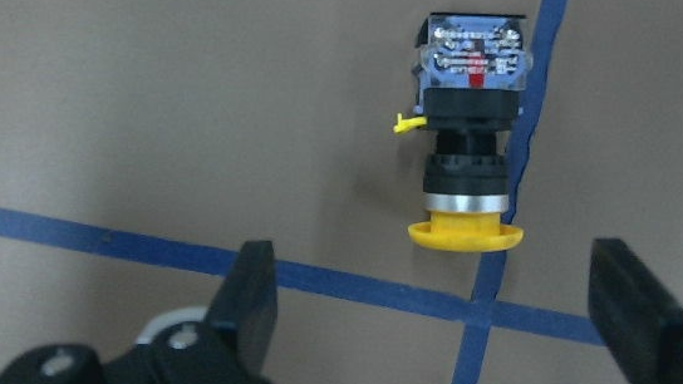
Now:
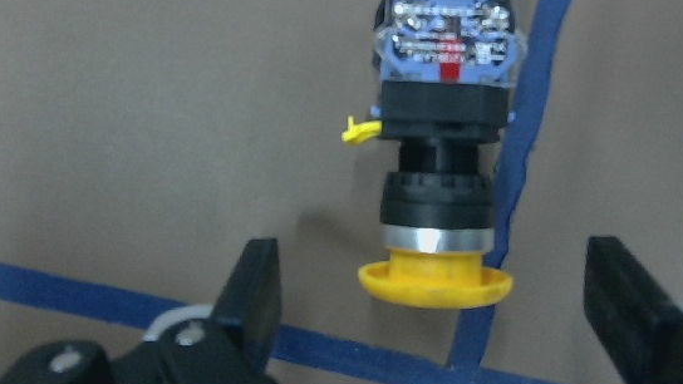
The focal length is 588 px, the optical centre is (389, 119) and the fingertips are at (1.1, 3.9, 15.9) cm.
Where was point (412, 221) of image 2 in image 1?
[449, 190]
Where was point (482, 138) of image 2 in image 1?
[500, 128]
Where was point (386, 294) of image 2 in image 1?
[431, 244]
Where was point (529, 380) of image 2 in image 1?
[533, 309]
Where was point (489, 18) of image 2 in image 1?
[504, 39]
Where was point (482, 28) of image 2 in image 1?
[500, 46]
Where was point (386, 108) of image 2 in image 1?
[429, 108]
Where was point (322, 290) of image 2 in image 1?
[375, 244]
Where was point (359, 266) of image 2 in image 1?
[408, 224]
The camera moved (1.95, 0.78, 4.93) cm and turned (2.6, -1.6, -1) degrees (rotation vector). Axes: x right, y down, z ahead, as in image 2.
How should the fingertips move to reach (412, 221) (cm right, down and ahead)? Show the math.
In image 1: (449, 190)
Lens distortion: small
Corrected for the turn = (449, 190) rotated by (-2.6, 1.6, 1) degrees = (465, 219)
Disparity in x = 465 - 412 = 53 px
Pixels from centre = 465 - 389 = 76 px
Depth = (focal length * move right - pixels from centre * move ahead) / disparity = (588 * 1.95 - 76 * 4.93) / 53 = (1146.6 - 374.68) / 53 = 771.92 / 53 = 14.6 cm
Right of the camera = (x - centre x) * depth / focal length = (412 - 389) * 14.6 / 588 = 0.6 cm
Down from the camera = (y - centre y) * depth / focal length = (221 - 119) * 14.6 / 588 = 2.5 cm
Offset = (right, down, depth) - fingertips = (0.6, 2.5, 14.6) - (1.1, 3.9, 15.9) = (-0.5, -1.4, -1.3) cm
Between the fingers? maybe
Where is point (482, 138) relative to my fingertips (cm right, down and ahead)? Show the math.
In image 1: (500, 128)
Lens distortion: small
Corrected for the turn = (500, 128) rotated by (-2.6, 1.6, 1) degrees = (517, 157)
Disparity in x = 517 - 482 = 35 px
Pixels from centre = 517 - 389 = 128 px
Depth = (focal length * move right - pixels from centre * move ahead) / disparity = (588 * 1.95 - 128 * 4.93) / 35 = (1146.6 - 631.04) / 35 = 515.56 / 35 = 14.7 cm
Right of the camera = (x - centre x) * depth / focal length = (482 - 389) * 14.7 / 588 = 2.3 cm
Down from the camera = (y - centre y) * depth / focal length = (138 - 119) * 14.7 / 588 = 0.5 cm
Offset = (right, down, depth) - fingertips = (2.3, 0.5, 14.7) - (1.1, 3.9, 15.9) = (1.2, -3.4, -1.2) cm
Between the fingers? no
